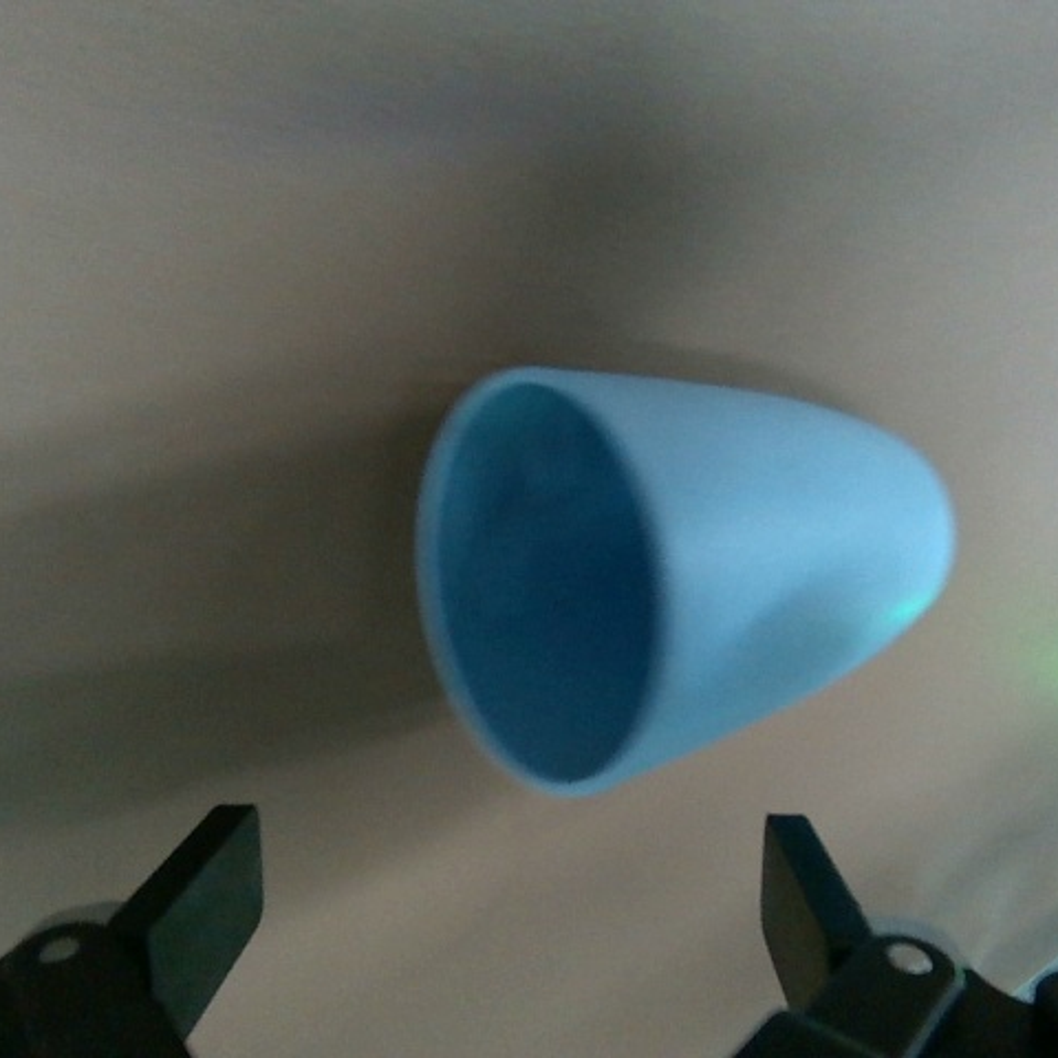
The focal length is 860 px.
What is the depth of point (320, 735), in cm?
19.7
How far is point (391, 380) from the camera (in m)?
0.166
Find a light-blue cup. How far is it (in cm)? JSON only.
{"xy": [783, 549], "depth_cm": 15.6}
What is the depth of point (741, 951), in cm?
36.7
